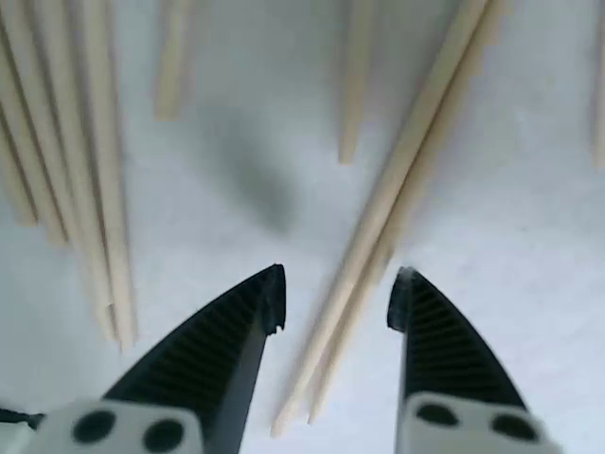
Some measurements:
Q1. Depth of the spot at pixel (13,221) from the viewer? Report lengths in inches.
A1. About 5.4 in

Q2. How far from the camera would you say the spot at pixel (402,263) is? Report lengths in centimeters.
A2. About 13.9 cm

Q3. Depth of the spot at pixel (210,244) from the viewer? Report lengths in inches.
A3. About 5.5 in

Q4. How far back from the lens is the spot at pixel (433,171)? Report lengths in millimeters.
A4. About 124 mm

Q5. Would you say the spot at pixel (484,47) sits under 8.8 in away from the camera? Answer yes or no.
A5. Yes

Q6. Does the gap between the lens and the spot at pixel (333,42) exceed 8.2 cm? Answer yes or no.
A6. Yes

